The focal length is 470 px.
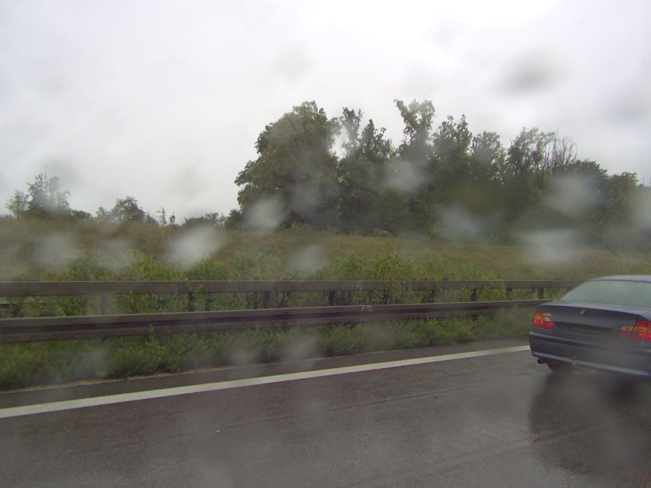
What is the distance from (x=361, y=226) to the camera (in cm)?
6399

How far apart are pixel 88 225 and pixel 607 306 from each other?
35104 mm

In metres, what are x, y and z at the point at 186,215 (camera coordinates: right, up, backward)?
(-12.42, 2.46, -40.77)

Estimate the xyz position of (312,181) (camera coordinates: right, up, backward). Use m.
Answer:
(-1.84, 8.16, -63.96)

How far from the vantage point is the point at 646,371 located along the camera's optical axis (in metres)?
5.35

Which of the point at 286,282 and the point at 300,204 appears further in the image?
the point at 300,204

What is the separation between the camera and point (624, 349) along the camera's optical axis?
17.8 feet

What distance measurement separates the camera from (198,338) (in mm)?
6525

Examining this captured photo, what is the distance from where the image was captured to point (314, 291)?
27.9ft

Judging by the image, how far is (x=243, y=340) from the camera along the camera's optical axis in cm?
702

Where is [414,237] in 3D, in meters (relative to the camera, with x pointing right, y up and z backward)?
(10.36, 0.70, -55.95)

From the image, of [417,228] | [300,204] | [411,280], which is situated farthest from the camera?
[417,228]

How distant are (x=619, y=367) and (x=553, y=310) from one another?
0.90 m

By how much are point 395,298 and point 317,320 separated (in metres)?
2.15

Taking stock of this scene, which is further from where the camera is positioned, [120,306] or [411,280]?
[411,280]

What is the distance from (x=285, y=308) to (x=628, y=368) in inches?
181

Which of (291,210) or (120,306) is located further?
(291,210)

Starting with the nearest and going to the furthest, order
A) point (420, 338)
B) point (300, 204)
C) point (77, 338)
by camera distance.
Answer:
point (77, 338), point (420, 338), point (300, 204)

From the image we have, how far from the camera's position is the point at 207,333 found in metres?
6.86

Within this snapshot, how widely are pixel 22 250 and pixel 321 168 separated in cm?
4464

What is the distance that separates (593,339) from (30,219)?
17.5 metres

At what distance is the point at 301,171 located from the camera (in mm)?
58047

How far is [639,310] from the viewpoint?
215 inches
